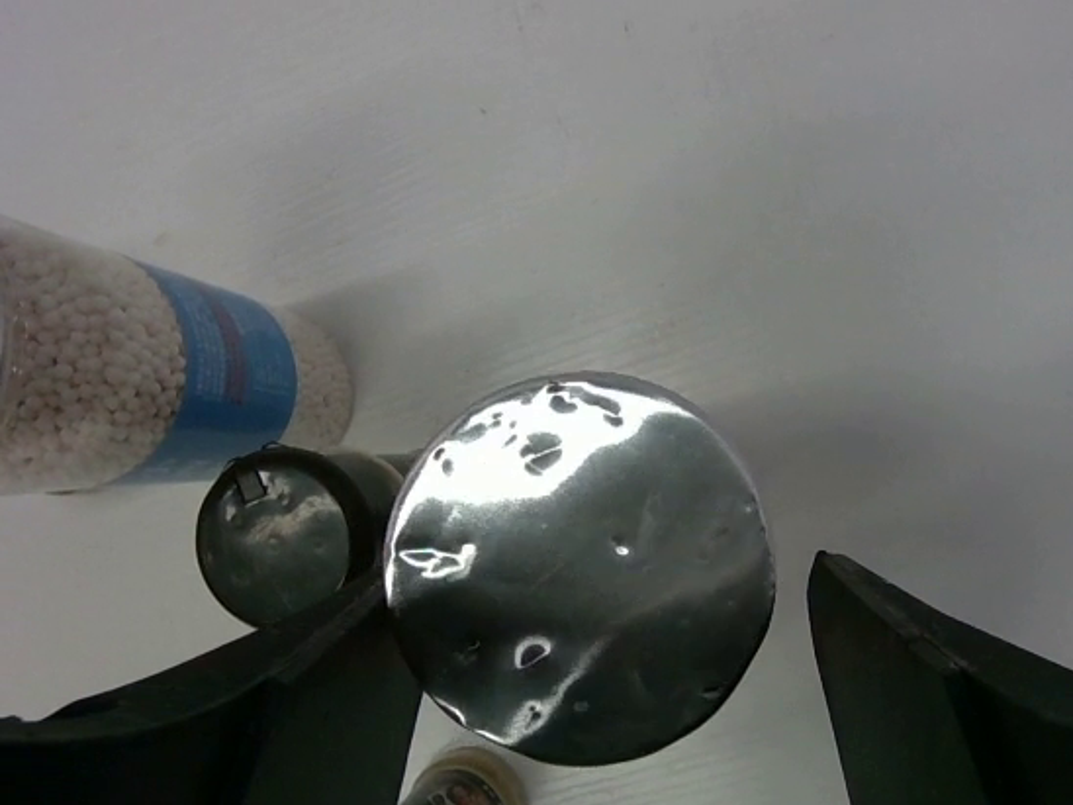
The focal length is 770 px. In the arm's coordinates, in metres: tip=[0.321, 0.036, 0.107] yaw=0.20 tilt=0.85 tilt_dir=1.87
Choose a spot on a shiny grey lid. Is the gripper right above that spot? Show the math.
Shiny grey lid: at (578, 563)
Spot straight below the gripper: (620, 569)
Offset right in the picture ≈ -0.001 m
Offset up in the picture ≈ 0.007 m
Picture right, in the arm's axes = (cos(yaw), sin(yaw)) = (cos(0.20), sin(0.20)) = (0.980, 0.199)
Picture up, in the arm's axes = (-sin(yaw), cos(yaw)) = (-0.199, 0.980)
Move = offset right * picture right + offset up * picture up = -0.001 * (0.980, 0.199) + 0.007 * (-0.199, 0.980) = (-0.002, 0.007) m
Goal = tip + move = (0.321, 0.036) + (-0.002, 0.007) = (0.319, 0.043) m
Distance to move = sqrt((-0.002)^2 + 0.007^2) = 0.007 m
Lined up (within 0.02 m)? 0.007 < 0.02, so yes
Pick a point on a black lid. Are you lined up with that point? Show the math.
Black lid: at (284, 533)
Spot straight below the gripper: (620, 569)
Offset right in the picture ≈ -0.071 m
Offset up in the picture ≈ 0.006 m
Picture right, in the arm's axes = (cos(yaw), sin(yaw)) = (cos(0.20), sin(0.20)) = (0.980, 0.199)
Picture up, in the arm's axes = (-sin(yaw), cos(yaw)) = (-0.199, 0.980)
Move = offset right * picture right + offset up * picture up = -0.071 * (0.980, 0.199) + 0.006 * (-0.199, 0.980) = (-0.071, -0.008) m
Goal = tip + move = (0.321, 0.036) + (-0.071, -0.008) = (0.250, 0.028) m
Distance to move = sqrt((-0.071)^2 + (-0.008)^2) = 0.071 m
Lined up (within 0.02 m)? 0.071 >= 0.02, so no
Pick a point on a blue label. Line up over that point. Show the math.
Blue label: at (226, 375)
Spot straight below the gripper: (620, 569)
Offset right in the picture ≈ -0.109 m
Offset up in the picture ≈ 0.043 m
Picture right, in the arm's axes = (cos(yaw), sin(yaw)) = (cos(0.20), sin(0.20)) = (0.980, 0.199)
Picture up, in the arm's axes = (-sin(yaw), cos(yaw)) = (-0.199, 0.980)
Move = offset right * picture right + offset up * picture up = -0.109 * (0.980, 0.199) + 0.043 * (-0.199, 0.980) = (-0.115, 0.020) m
Goal = tip + move = (0.321, 0.036) + (-0.115, 0.020) = (0.206, 0.056) m
Distance to move = sqrt((-0.115)^2 + 0.020^2) = 0.117 m
Lined up already (within 0.02 m)? 0.117 >= 0.02, so no
